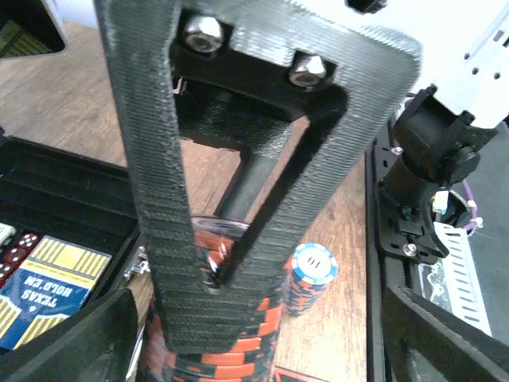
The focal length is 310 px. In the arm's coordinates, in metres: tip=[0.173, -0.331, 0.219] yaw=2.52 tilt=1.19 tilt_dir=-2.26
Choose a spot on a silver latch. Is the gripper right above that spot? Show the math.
Silver latch: pixel (138, 266)
Spot straight below the gripper: (259, 307)
Offset right in the image ≈ -0.084 m
Offset up in the image ≈ 0.106 m
Image right, in the arm's axes = (cos(yaw), sin(yaw)) = (cos(2.52), sin(2.52)) = (-0.813, 0.582)
Image up, in the arm's axes = (-sin(yaw), cos(yaw)) = (-0.582, -0.813)
Move = offset right × image right + offset up × image up = -0.084 × (-0.813, 0.582) + 0.106 × (-0.582, -0.813) = (0.007, -0.135) m
Goal = tip + move = (0.173, -0.331) + (0.007, -0.135) = (0.180, -0.466) m
Length of the move = √(0.007² + (-0.135)²) = 0.135 m
Lined up (within 0.02 m)? 0.135 ≥ 0.02, so no
